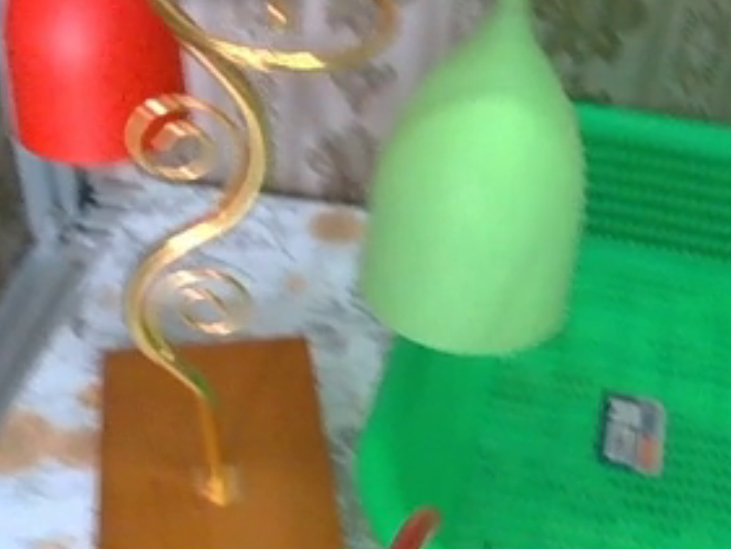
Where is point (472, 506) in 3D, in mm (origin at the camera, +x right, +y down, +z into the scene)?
(56, 122, 530)

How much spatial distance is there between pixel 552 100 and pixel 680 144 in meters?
0.330

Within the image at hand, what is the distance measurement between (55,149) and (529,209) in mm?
222

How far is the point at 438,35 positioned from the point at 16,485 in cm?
37.3

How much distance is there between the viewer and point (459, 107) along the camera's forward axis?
0.339 metres

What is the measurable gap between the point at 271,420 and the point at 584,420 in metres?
0.178

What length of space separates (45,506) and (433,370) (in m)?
0.213

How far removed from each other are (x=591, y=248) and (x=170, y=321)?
284 mm

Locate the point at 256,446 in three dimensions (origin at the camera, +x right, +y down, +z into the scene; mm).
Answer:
(-58, 91, 534)

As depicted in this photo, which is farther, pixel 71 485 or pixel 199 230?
pixel 71 485

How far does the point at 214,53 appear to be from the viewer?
351 mm

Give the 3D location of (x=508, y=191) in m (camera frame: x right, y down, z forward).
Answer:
(0.048, -0.028, 0.343)

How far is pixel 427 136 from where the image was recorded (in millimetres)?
345

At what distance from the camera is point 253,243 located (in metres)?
0.693

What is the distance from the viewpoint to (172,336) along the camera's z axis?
2.024 feet

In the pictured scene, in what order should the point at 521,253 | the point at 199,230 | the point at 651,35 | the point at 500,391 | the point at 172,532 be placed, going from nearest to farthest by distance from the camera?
the point at 521,253 → the point at 199,230 → the point at 172,532 → the point at 500,391 → the point at 651,35

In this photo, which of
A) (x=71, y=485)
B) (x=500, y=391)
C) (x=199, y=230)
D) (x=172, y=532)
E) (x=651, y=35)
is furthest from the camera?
(x=651, y=35)

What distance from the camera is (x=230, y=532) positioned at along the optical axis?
49.3 cm

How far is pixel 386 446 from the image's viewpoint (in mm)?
436

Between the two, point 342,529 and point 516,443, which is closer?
point 342,529

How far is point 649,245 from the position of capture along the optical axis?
685 mm

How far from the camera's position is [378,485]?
0.420m
